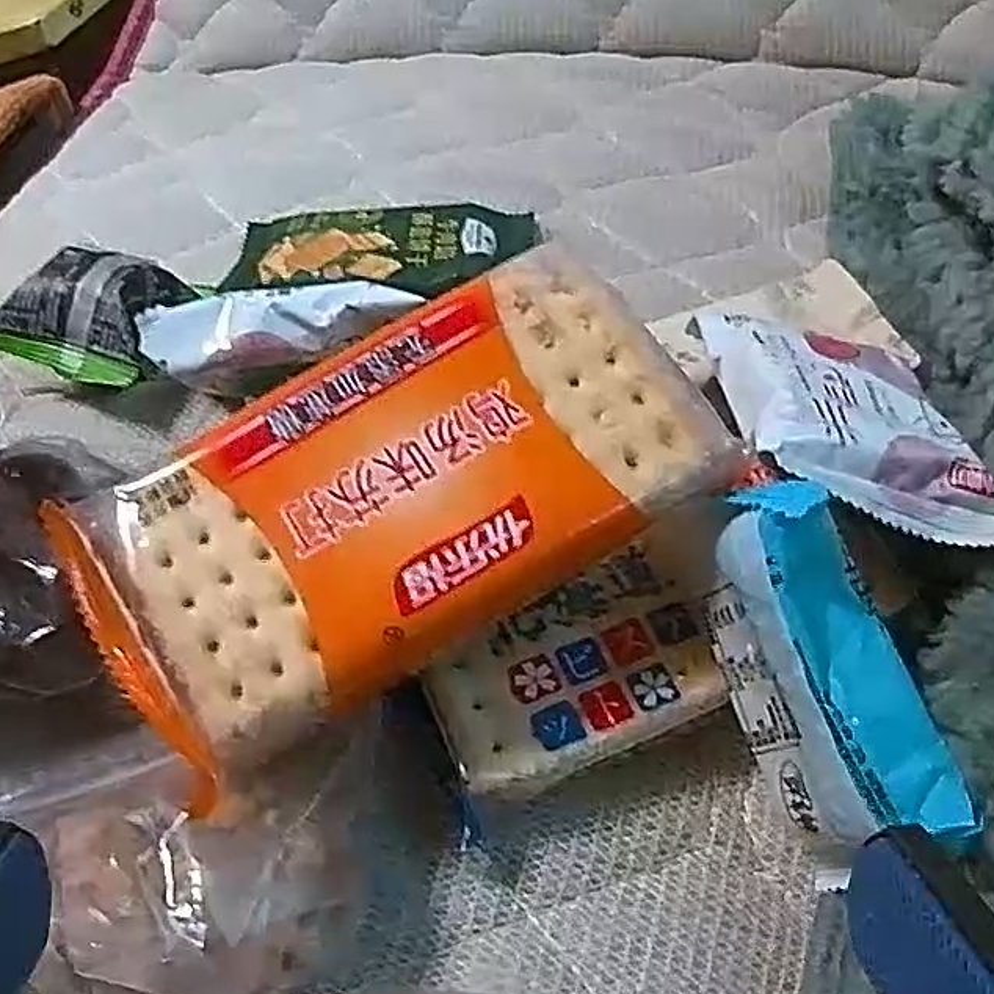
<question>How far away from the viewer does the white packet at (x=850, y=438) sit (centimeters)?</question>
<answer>17.9 cm</answer>
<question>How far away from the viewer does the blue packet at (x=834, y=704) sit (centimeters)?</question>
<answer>15.4 cm</answer>
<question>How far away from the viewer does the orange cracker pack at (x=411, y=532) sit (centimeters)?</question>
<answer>16.1 cm</answer>
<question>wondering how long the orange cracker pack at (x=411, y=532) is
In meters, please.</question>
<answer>0.116 m</answer>
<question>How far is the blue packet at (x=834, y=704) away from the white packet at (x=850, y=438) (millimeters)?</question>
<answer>57 mm</answer>
